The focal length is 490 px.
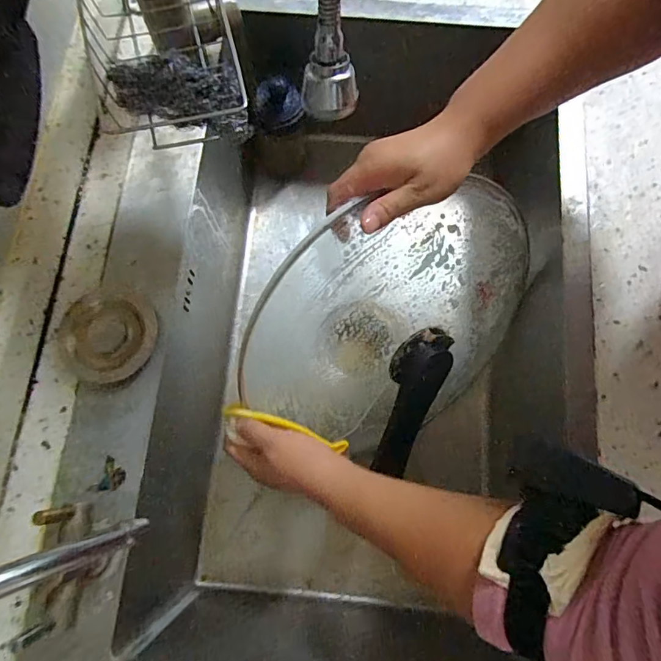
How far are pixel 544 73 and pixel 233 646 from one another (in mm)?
527

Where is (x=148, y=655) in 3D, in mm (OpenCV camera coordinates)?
(-149, 266, 398)

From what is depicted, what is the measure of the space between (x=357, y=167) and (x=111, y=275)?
0.818ft

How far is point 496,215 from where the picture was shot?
0.435 m

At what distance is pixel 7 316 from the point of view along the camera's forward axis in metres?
0.400

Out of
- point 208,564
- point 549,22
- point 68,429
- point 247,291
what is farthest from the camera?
point 247,291

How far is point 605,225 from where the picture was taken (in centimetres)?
46.2

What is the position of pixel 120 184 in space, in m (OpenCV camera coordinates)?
(-0.206, -0.143, 0.477)

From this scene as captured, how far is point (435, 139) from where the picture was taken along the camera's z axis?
0.344m

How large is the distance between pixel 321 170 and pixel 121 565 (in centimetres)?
54.4

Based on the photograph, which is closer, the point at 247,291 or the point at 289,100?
the point at 289,100

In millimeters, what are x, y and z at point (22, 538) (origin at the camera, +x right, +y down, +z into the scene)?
(-250, 169, 395)

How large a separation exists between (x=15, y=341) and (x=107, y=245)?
0.118 m

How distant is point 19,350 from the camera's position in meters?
0.408

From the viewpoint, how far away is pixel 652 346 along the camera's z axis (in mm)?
432

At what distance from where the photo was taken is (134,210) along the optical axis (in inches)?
18.60

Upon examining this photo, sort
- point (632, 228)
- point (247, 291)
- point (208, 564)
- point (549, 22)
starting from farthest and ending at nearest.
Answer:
point (247, 291), point (208, 564), point (632, 228), point (549, 22)

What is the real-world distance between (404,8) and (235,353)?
0.438 metres

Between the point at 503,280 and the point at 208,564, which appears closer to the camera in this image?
the point at 503,280

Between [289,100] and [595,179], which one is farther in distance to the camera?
[289,100]

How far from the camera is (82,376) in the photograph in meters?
0.406

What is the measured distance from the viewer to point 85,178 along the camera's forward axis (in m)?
0.476

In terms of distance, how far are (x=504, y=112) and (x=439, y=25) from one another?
0.243 metres
